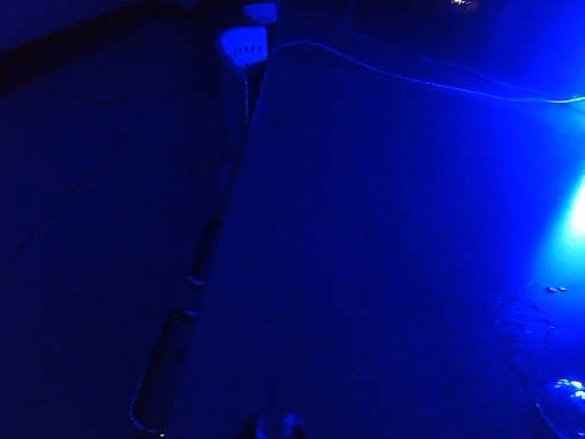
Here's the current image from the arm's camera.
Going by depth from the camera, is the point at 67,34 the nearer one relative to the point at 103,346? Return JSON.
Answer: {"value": false}
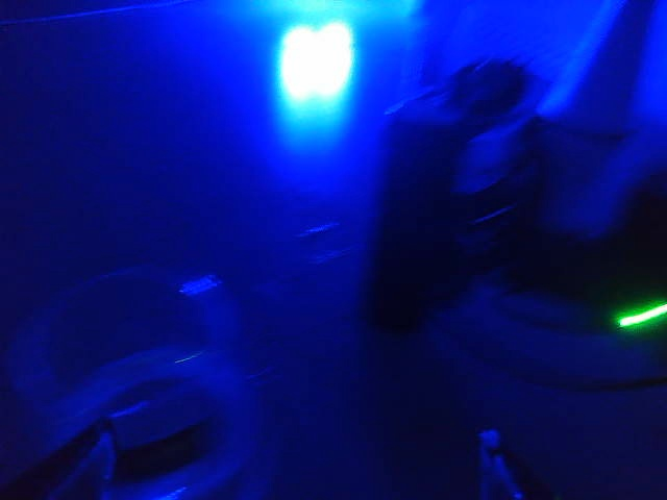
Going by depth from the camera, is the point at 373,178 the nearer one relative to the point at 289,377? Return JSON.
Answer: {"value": false}
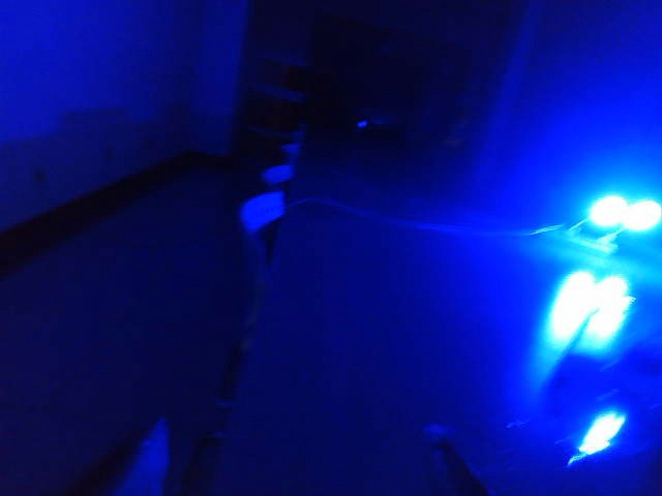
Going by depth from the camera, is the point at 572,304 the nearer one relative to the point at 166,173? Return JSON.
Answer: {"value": true}
